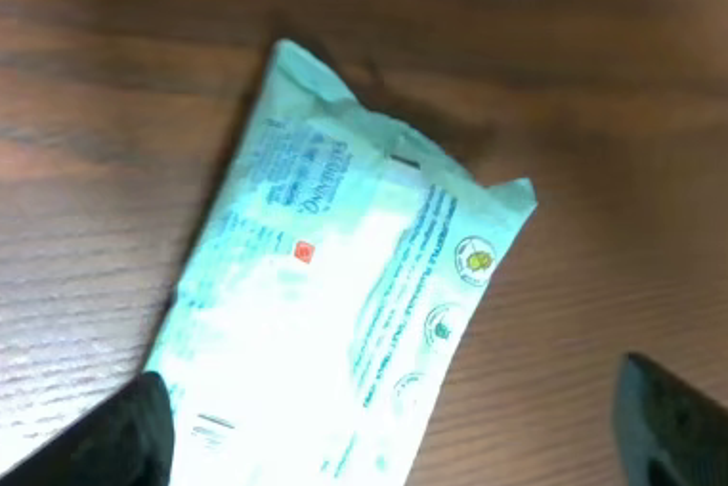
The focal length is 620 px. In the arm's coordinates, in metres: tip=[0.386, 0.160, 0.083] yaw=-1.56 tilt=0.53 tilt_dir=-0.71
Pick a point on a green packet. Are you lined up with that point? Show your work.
Green packet: pixel (356, 240)
Spot straight below the gripper: (284, 318)
Gap right in the picture ≈ 0.017 m
Gap up in the picture ≈ 0.020 m
Picture right, in the arm's axes = (cos(yaw), sin(yaw)) = (cos(-1.56), sin(-1.56)) = (0.011, -1.000)
Picture up, in the arm's axes = (-sin(yaw), cos(yaw)) = (1.000, 0.011)
Move = gap right × picture right + gap up × picture up = 0.017 × (0.011, -1.000) + 0.020 × (1.000, 0.011) = (0.020, -0.017) m
Target = tip + move = (0.386, 0.160) + (0.020, -0.017) = (0.406, 0.143) m
Distance to move = √(0.020² + (-0.017)²) = 0.026 m
Lined up (within 0.02 m)? 0.026 ≥ 0.02, so no
